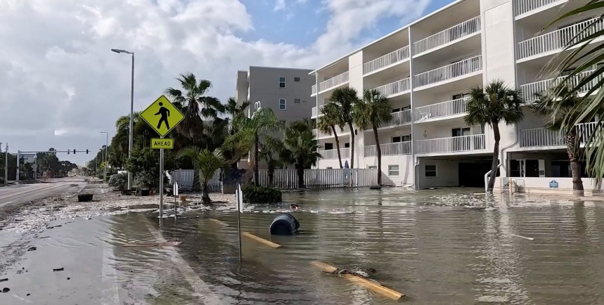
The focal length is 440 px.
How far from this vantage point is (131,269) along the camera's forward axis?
7.20 m

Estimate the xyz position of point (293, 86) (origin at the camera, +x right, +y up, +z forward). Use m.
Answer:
(-0.95, 7.53, 50.88)

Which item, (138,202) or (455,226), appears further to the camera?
(138,202)

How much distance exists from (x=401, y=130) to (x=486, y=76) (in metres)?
10.1

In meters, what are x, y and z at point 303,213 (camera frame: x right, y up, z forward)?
(0.05, -2.11, 15.27)

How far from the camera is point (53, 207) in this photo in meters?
19.1

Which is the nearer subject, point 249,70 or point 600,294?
point 600,294

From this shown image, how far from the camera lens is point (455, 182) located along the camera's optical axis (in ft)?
114

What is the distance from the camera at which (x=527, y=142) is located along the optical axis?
24.7 m

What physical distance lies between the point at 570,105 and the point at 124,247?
8708 millimetres

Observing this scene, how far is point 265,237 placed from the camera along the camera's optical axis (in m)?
10.3

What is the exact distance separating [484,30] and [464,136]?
21.8 ft

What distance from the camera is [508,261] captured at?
7320 mm

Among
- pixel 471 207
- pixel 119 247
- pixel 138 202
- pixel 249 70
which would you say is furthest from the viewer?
pixel 249 70

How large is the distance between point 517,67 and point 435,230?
59.6ft

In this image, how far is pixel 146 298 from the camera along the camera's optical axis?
565 centimetres

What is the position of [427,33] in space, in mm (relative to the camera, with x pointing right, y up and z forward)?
(9560, 9098, 33637)

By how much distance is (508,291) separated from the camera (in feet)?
18.3

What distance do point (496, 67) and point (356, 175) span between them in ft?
44.6

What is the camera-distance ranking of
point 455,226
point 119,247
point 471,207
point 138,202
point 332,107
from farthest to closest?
point 332,107
point 138,202
point 471,207
point 455,226
point 119,247

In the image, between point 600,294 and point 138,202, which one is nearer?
point 600,294

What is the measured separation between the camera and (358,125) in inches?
1361

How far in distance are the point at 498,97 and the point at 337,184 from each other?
14549 millimetres
